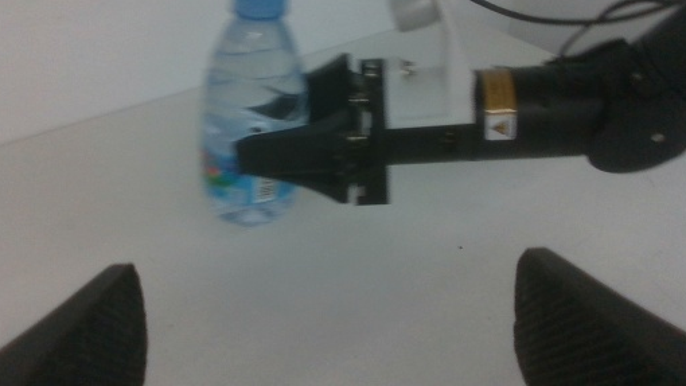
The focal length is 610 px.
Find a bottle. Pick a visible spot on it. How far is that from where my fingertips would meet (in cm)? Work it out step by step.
Where the fingertips would meet: at (335, 302), depth ≈ 11.9 cm
Bottle: at (249, 116), depth ≈ 34.9 cm
Ahead = object depth - fingertip depth = 34.9 - 11.9 = 23.0 cm
Right of the fingertips ≈ -4.2 cm
Down from the fingertips ≈ -4.7 cm
Distance = sqrt(ahead^2 + right^2 + down^2) = sqrt(23.0^2 + (-4.2)^2 + (-4.7)^2) = 23.8 cm
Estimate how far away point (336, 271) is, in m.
0.46
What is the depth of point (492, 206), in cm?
52.8
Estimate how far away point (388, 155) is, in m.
0.34
